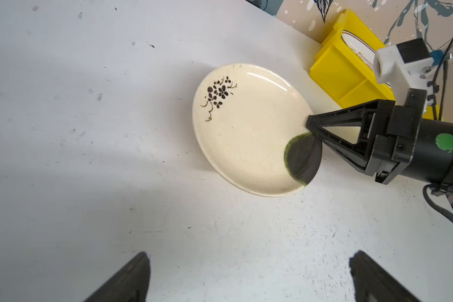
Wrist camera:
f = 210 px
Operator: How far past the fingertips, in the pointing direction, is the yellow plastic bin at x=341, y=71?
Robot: 39.9 centimeters
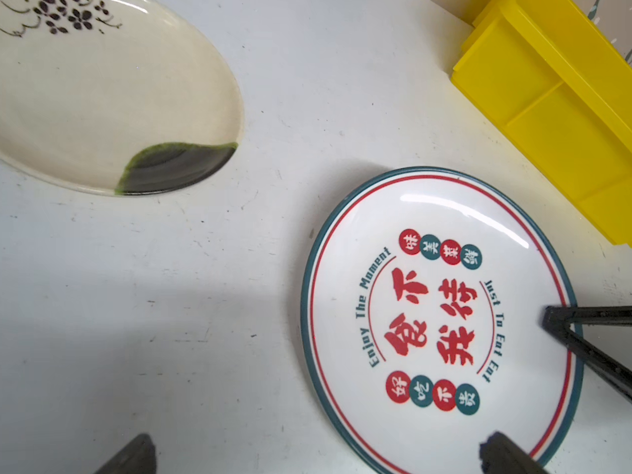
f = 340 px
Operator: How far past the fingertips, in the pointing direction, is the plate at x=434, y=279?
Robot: 14.8 centimeters
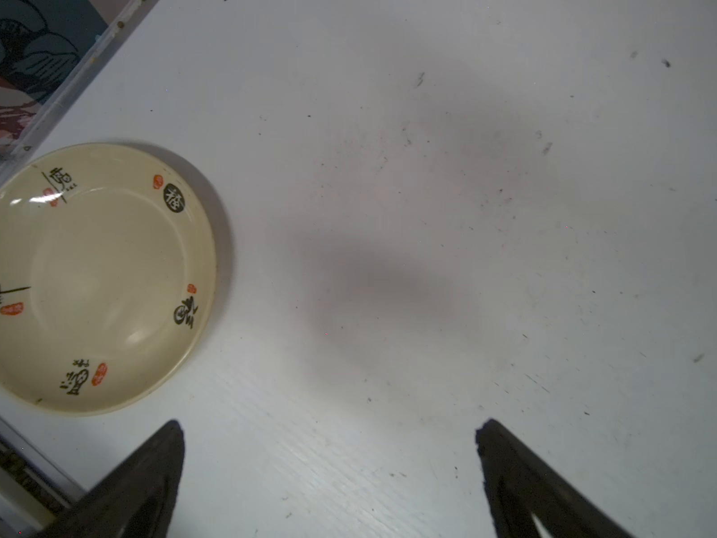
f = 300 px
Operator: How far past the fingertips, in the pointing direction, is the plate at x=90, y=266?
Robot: 11.3 centimeters
